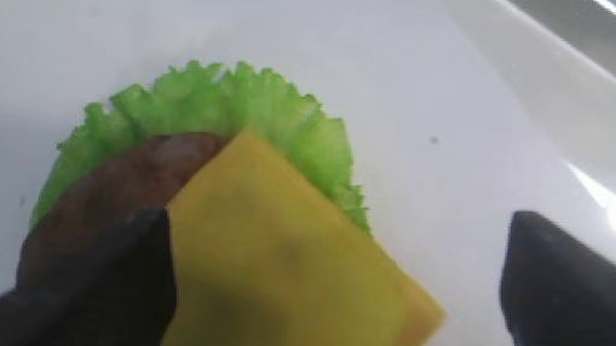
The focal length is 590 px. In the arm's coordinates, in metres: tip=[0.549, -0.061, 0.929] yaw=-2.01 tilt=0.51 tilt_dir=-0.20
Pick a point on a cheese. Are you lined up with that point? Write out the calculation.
Cheese: at (277, 309)
Where the gripper would land: (359, 239)
Gap right in the picture ~ -0.023 m
Gap up in the picture ~ -0.020 m
Picture right, in the arm's axes = (cos(yaw), sin(yaw)) = (cos(-2.01), sin(-2.01)) = (-0.425, -0.905)
Picture up, in the arm's axes = (-sin(yaw), cos(yaw)) = (0.905, -0.425)
Move = gap right * picture right + gap up * picture up = -0.023 * (-0.425, -0.905) + (-0.020) * (0.905, -0.425) = (-0.008, 0.029) m
Goal = tip + move = (0.549, -0.061) + (-0.008, 0.029) = (0.541, -0.032) m
Length of the move = sqrt((-0.008)**2 + 0.029**2) = 0.030 m
Lined up (within 0.02 m)? 0.030 >= 0.02, so no
